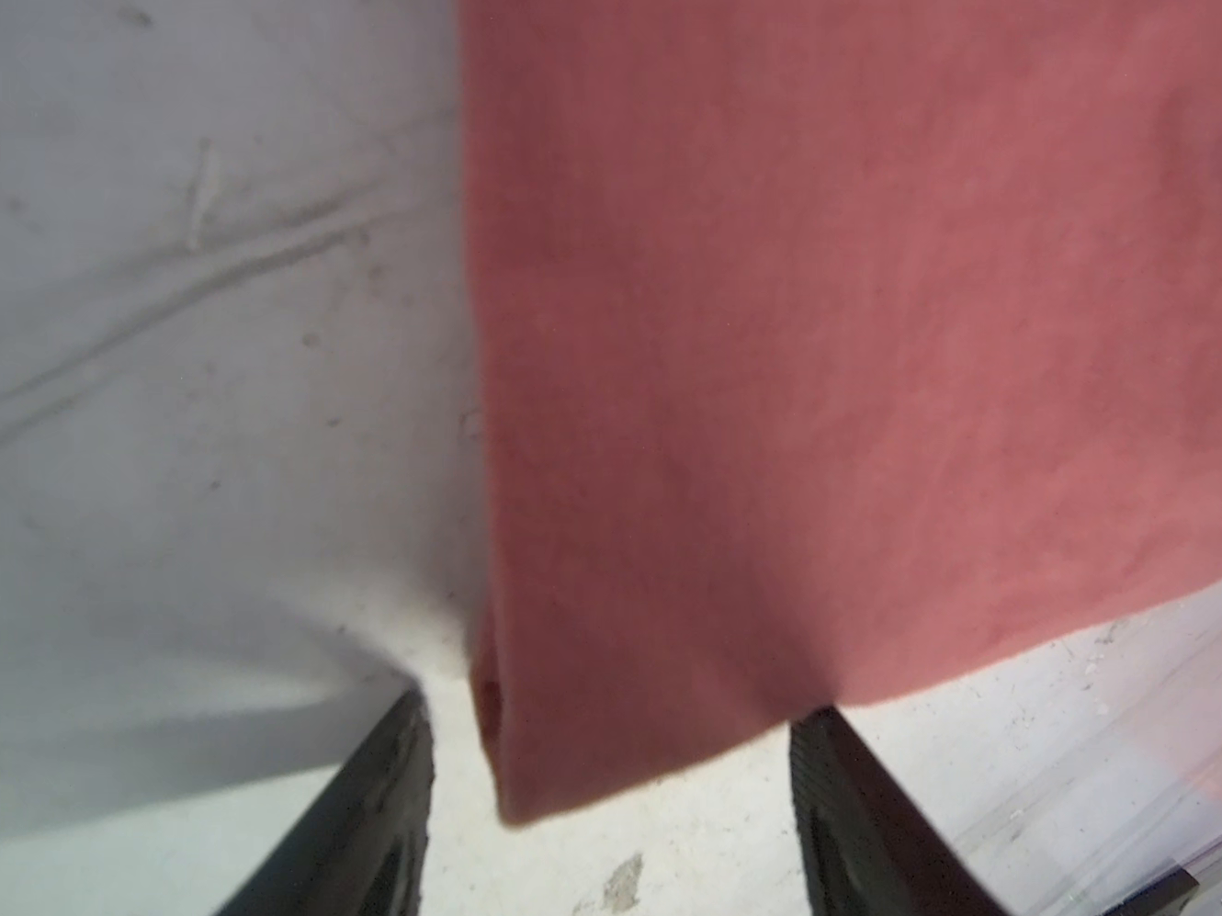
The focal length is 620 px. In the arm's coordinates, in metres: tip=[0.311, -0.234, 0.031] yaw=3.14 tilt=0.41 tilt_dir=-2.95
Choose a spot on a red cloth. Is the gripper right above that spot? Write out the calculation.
Red cloth: at (985, 163)
Where the gripper would land: (596, 669)
Error right in the picture: about 0.037 m
Error up in the picture: about 0.077 m
Picture right, in the arm's axes = (cos(yaw), sin(yaw)) = (cos(3.14), sin(3.14)) = (-1.000, 0.002)
Picture up, in the arm's axes = (-sin(yaw), cos(yaw)) = (-0.002, -1.000)
Move = error right * picture right + error up * picture up = 0.037 * (-1.000, 0.002) + 0.077 * (-0.002, -1.000) = (-0.037, -0.077) m
Goal = tip + move = (0.311, -0.234) + (-0.037, -0.077) = (0.274, -0.311) m
Distance to move = sqrt((-0.037)^2 + (-0.077)^2) = 0.085 m
Lined up (within 0.02 m)? 0.085 >= 0.02, so no
